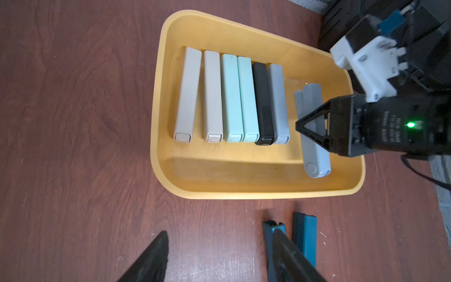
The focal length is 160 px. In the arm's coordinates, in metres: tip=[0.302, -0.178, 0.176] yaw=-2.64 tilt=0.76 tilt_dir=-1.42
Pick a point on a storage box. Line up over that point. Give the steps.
Storage box: pixel (243, 194)
Going straight down, the gripper lands at: (191, 201)
Gap right in the picture ≈ 0.057 m
Gap up in the picture ≈ 0.013 m
Picture right, in the arm's axes = (cos(yaw), sin(yaw)) = (cos(-2.64), sin(-2.64)) = (-0.877, -0.481)
Picture up, in the arm's axes = (-sin(yaw), cos(yaw)) = (0.481, -0.877)
Move = gap right × picture right + gap up × picture up = 0.057 × (-0.877, -0.481) + 0.013 × (0.481, -0.877) = (-0.044, -0.039) m
New position = tip + move = (0.302, -0.178) + (-0.044, -0.039) = (0.258, -0.217) m
Distance to move = √((-0.044)² + (-0.039)²) = 0.059 m
Already lined up (within 0.02 m)? 0.059 ≥ 0.02, so no
